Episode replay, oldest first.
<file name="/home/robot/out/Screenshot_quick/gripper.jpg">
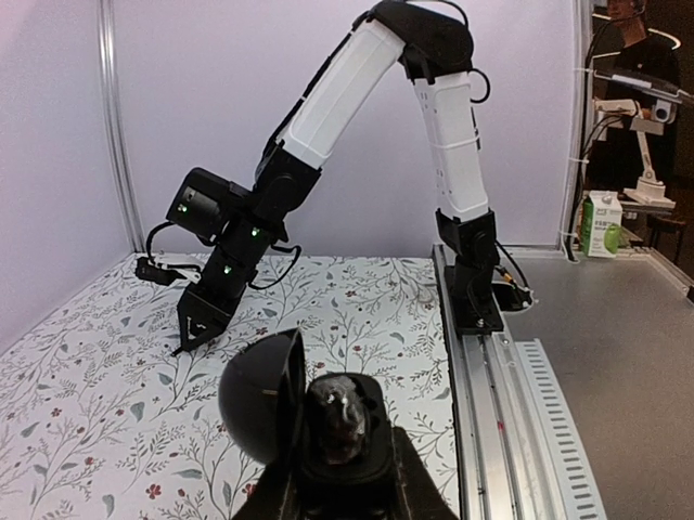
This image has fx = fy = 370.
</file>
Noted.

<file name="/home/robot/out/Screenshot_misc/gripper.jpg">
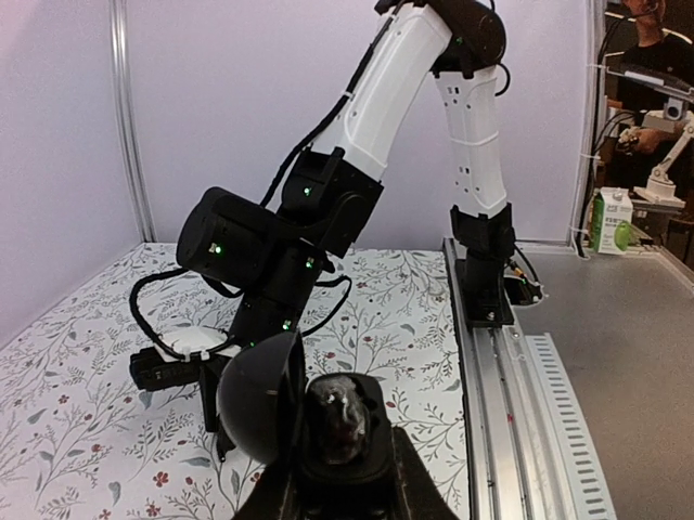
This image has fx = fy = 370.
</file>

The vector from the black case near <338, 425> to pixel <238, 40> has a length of 78.9 cm.
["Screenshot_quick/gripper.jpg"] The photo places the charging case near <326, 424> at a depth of 6.6 cm.
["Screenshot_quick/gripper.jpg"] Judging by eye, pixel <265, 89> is 68.2 cm from the camera.
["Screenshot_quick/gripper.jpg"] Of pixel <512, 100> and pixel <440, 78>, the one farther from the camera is pixel <512, 100>.
